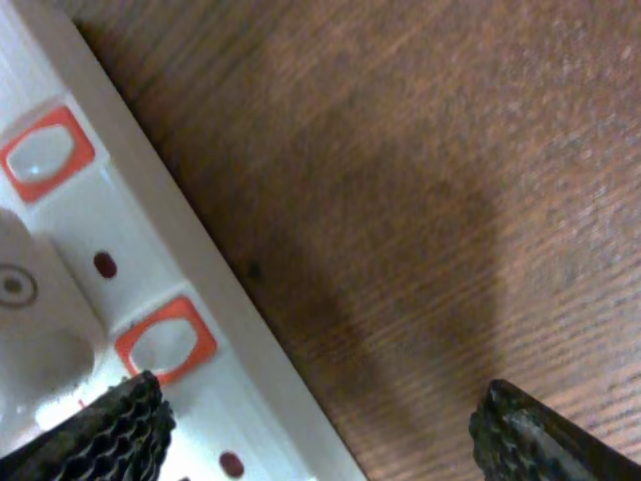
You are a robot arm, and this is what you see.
### What's the distance to pixel (442, 223) from the camera position?
About 97 millimeters

### Kindly provide the distance between pixel (526, 40) and pixel (442, 223).
About 41 millimeters

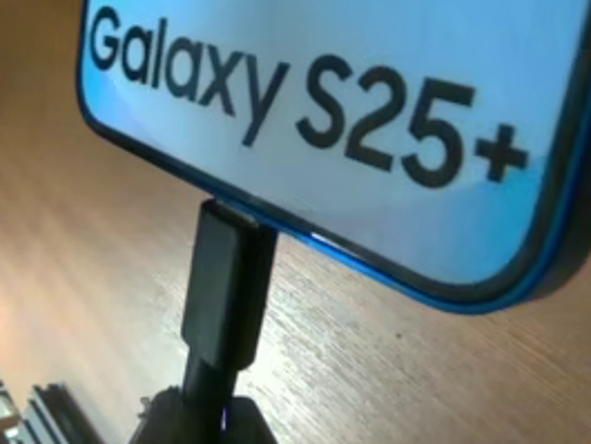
### What's the distance to pixel (34, 440) from the camera position?
About 565 millimeters

### Kindly provide the distance between pixel (293, 121) and pixel (328, 248).
About 13 millimeters

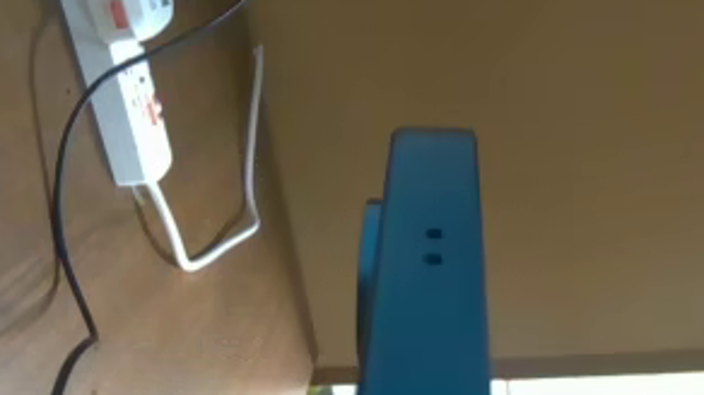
### What's the distance to pixel (613, 109) from the camera position?
About 889 millimeters

### Kindly provide the distance between pixel (150, 138) and pixel (177, 227).
About 112 millimeters

